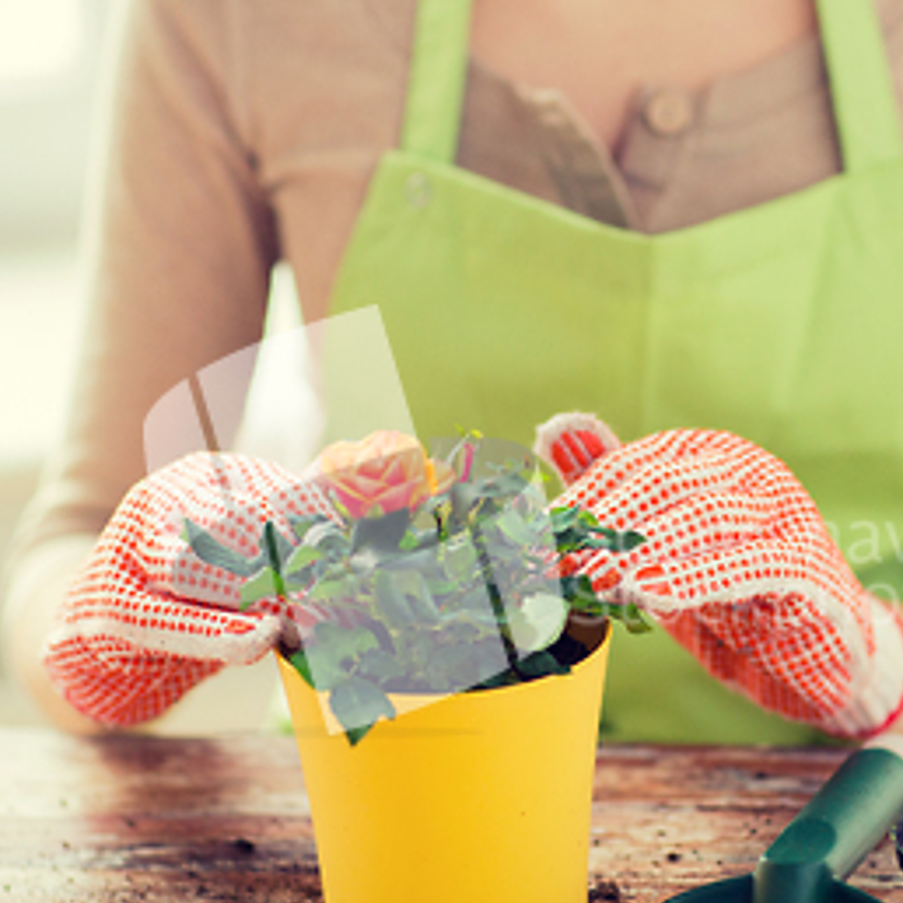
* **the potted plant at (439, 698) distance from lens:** 75.5 centimetres
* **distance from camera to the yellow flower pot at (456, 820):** 78.3 centimetres
